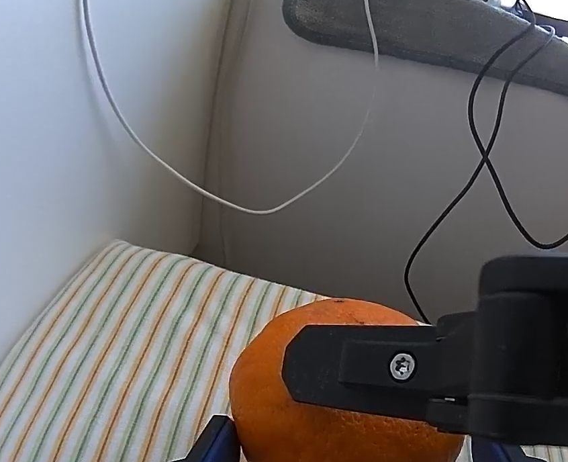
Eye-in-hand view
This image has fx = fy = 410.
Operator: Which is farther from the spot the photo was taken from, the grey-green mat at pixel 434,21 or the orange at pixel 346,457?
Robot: grey-green mat
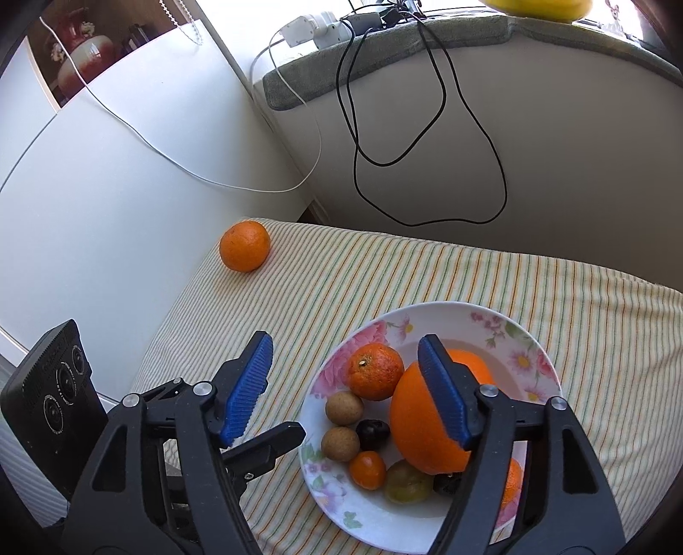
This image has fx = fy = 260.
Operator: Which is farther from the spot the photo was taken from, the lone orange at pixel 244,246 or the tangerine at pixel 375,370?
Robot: lone orange
